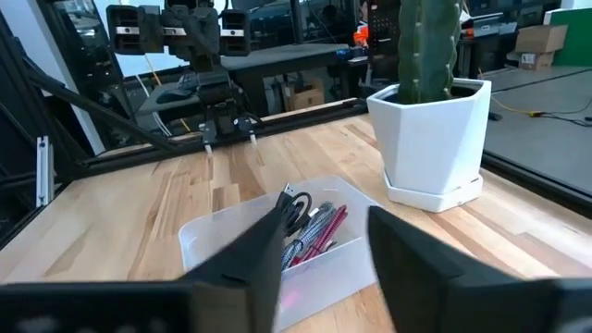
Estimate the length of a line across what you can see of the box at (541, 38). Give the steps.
Actual size ≈ 37.1 cm
Edge pixels: (541, 26), (541, 53)
Size in the image = 53 - 26 = 27 px
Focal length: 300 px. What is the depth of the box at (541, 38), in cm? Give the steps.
Depth = focal length * actual size / size in the image = 300 * 37.1 / 27 = 412.2 cm
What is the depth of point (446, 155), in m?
0.35
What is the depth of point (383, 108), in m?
0.37
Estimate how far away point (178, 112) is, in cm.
104.3
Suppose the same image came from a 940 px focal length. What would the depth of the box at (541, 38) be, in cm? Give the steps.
Depth = focal length * actual size / size in the image = 940 * 37.1 / 27 = 1291.6 cm
